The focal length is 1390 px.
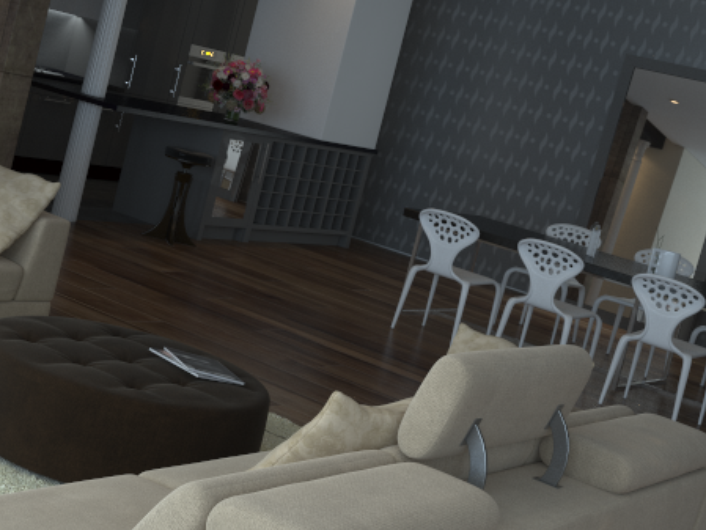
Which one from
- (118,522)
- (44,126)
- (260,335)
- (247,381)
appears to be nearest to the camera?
(118,522)

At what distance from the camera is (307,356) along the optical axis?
7574mm

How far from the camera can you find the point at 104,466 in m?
4.42

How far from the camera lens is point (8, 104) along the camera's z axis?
8.62m

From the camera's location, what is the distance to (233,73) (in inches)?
447

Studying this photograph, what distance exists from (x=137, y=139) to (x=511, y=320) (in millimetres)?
3278

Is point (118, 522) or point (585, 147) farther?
point (585, 147)

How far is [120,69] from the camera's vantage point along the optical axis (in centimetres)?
1298

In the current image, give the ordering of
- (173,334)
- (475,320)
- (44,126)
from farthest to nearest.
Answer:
(44,126) → (475,320) → (173,334)

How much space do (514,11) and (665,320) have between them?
5392 mm

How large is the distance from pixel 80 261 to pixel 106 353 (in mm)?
3769

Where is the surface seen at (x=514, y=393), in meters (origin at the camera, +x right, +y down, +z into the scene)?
(0.38, 0.31, 3.45)

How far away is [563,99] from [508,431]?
9470 mm

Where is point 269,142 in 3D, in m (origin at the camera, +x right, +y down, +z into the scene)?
(-0.68, -1.00, 11.30)

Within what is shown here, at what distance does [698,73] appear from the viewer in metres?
12.1

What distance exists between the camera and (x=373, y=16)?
12.0 meters

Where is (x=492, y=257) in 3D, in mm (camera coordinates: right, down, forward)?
(1274, -81, 13055)

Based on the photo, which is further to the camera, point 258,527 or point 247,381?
point 247,381

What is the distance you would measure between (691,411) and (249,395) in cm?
489

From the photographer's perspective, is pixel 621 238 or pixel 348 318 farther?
pixel 621 238

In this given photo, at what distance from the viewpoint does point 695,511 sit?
14.7 feet

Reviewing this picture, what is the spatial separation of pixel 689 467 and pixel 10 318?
7.75ft

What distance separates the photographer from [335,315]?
909cm
